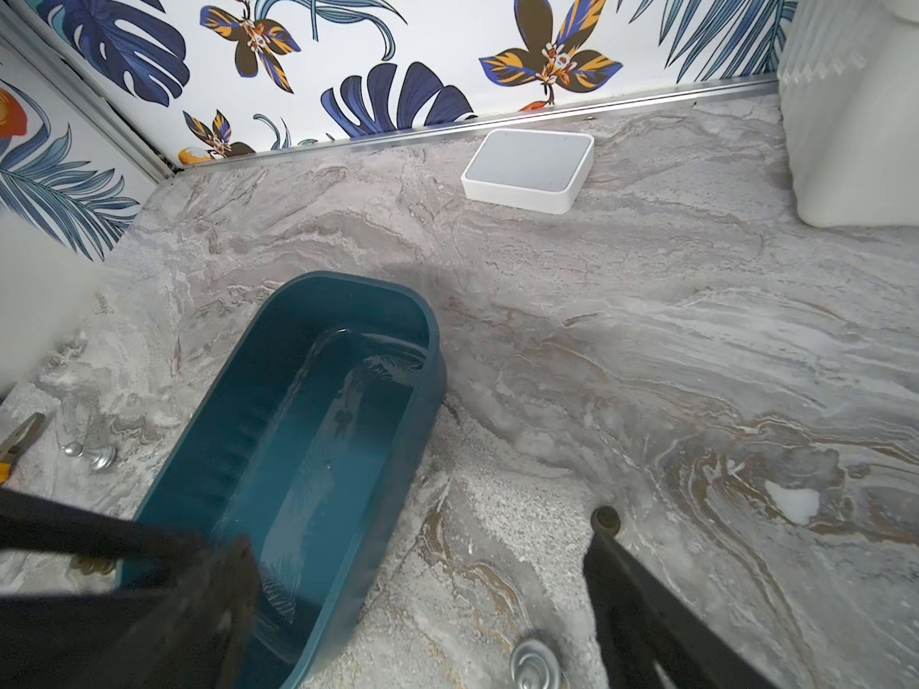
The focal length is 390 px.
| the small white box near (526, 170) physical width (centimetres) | 10.9 |
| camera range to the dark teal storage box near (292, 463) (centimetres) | 31.2 |
